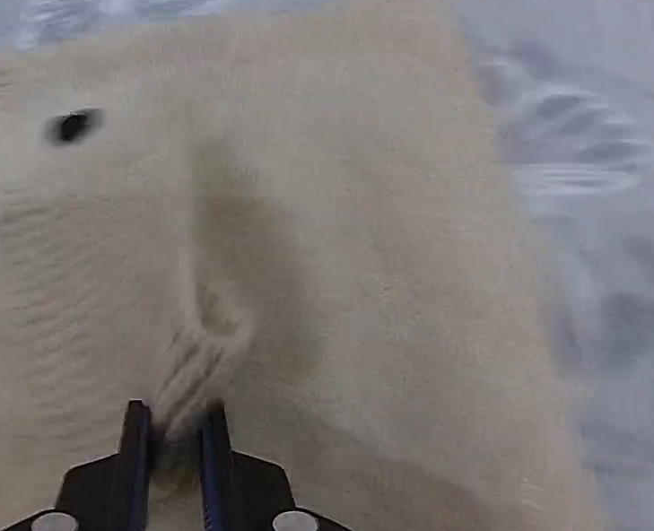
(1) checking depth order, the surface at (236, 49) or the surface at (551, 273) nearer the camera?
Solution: the surface at (551, 273)
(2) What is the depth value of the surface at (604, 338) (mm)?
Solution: 137 millimetres
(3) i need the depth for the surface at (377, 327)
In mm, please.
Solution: 135 millimetres
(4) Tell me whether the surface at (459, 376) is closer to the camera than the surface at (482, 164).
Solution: yes
